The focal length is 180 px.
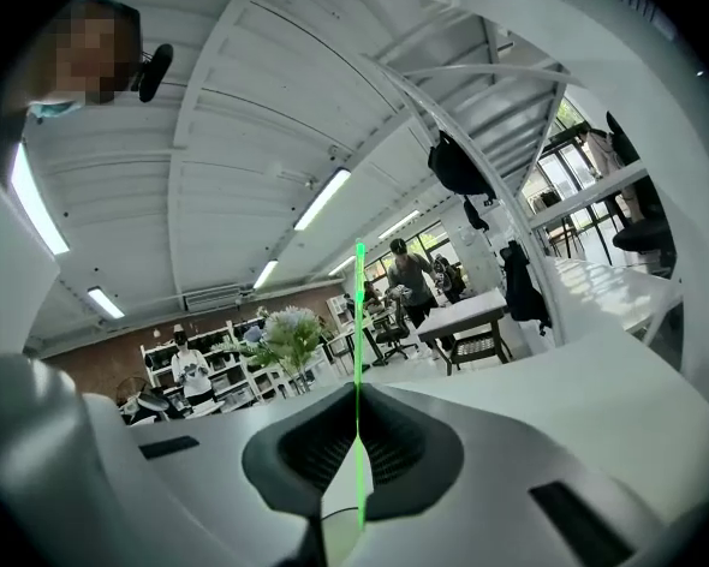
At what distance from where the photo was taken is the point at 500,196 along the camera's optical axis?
392mm

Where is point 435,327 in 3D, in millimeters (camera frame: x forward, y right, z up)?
(1338, 641, -343)

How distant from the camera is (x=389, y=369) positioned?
2830mm

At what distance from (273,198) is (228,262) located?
6.542ft

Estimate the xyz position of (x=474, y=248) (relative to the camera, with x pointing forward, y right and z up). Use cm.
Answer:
(457.0, 337.6, 102.8)

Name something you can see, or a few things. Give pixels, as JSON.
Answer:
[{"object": "thin green star stick", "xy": [359, 342]}]

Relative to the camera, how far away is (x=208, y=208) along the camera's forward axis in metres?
2.05

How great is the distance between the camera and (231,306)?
14.610 feet

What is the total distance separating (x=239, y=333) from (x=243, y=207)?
10.866 ft

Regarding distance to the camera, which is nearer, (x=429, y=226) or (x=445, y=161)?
(x=445, y=161)

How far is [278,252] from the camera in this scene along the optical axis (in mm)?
3905

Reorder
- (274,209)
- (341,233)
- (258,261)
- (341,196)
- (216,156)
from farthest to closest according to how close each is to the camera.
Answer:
(341,233) → (258,261) → (341,196) → (274,209) → (216,156)

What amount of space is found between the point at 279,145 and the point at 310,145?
0.40 m

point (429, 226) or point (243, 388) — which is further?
point (429, 226)

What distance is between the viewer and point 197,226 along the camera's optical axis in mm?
2205

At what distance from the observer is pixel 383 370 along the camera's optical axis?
9.428ft

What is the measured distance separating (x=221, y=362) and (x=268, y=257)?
9.269 ft

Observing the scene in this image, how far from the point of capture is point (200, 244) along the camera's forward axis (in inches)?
101.05
